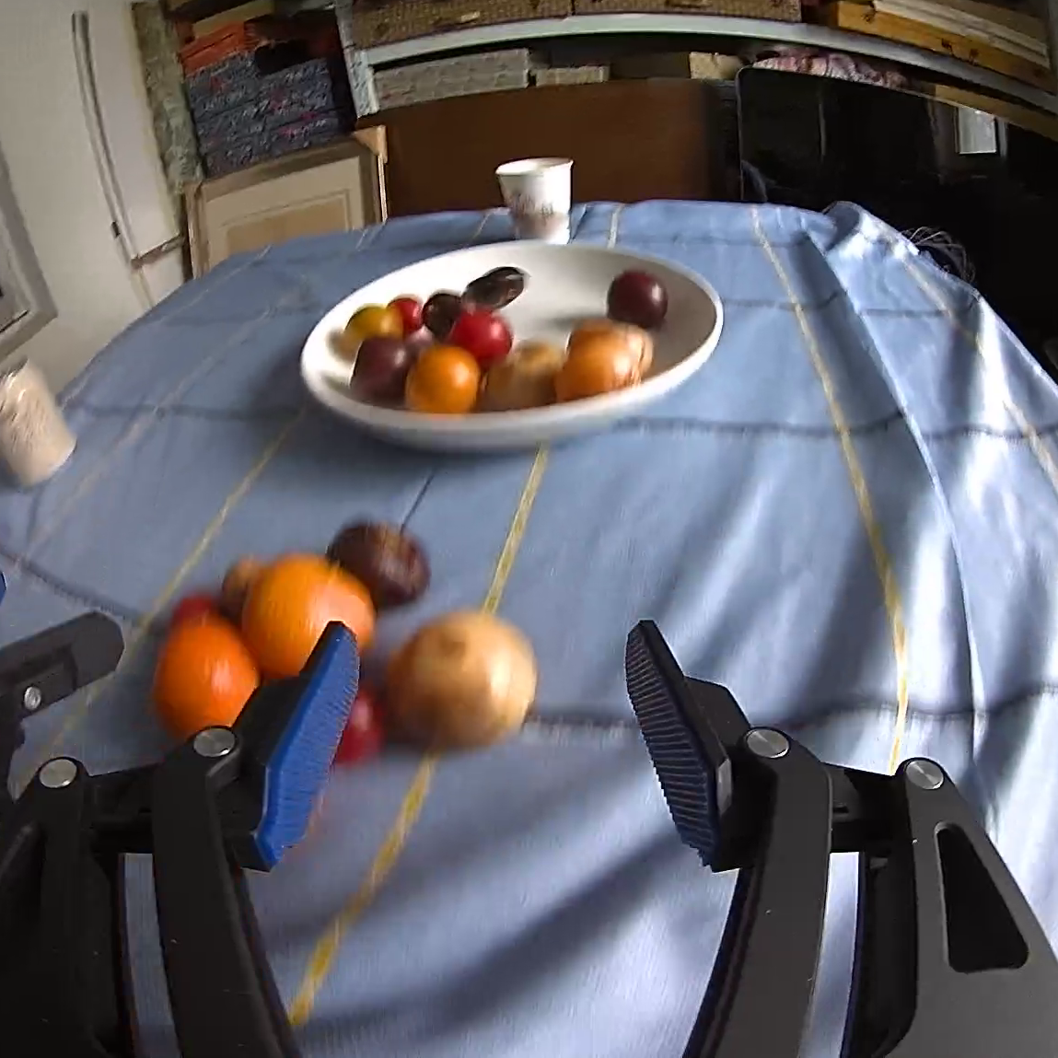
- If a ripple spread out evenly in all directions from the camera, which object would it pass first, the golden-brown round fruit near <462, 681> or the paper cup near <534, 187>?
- the golden-brown round fruit
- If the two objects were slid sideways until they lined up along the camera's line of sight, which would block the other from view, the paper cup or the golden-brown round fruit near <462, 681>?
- the golden-brown round fruit
